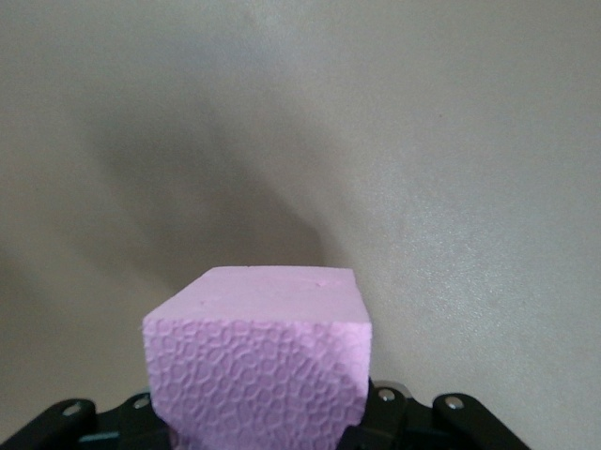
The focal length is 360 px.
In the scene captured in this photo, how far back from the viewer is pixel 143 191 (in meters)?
0.21

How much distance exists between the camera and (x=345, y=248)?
20.1 centimetres

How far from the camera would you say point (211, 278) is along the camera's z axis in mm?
139

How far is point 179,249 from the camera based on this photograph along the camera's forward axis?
210mm

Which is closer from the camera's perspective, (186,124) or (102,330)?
(186,124)

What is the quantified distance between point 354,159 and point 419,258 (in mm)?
64

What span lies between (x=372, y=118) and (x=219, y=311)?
13.4 centimetres

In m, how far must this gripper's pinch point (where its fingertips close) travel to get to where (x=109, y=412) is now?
0.07

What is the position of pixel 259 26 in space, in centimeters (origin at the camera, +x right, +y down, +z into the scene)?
(-2.3, -10.6, 19.1)

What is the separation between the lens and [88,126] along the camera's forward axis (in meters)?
0.20

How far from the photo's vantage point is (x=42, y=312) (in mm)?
223

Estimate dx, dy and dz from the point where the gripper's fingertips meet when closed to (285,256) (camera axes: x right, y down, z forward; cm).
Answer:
(0.1, -4.3, 4.1)

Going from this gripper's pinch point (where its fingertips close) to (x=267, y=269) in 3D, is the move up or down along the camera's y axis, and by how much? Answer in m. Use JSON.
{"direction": "up", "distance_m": 0.041}

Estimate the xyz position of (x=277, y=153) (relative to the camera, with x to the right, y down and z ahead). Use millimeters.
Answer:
(-14, -40, 198)

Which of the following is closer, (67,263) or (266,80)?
(266,80)

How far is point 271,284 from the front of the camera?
13.4cm

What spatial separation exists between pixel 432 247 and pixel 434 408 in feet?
0.34

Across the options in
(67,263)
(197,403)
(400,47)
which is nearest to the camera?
(197,403)

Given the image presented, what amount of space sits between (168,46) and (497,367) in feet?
0.83

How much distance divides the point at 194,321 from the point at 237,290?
0.03 metres

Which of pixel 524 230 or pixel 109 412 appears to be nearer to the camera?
pixel 109 412

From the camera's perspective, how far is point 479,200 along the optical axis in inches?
7.56

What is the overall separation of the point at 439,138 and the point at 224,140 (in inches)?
4.51

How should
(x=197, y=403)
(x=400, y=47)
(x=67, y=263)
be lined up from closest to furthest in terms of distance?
(x=197, y=403) → (x=400, y=47) → (x=67, y=263)

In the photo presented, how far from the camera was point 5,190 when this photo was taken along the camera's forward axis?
0.704 feet

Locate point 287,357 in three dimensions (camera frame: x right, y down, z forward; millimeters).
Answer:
(-4, 36, 98)

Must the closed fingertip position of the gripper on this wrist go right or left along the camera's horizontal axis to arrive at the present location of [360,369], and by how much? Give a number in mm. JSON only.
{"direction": "right", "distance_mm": 26}
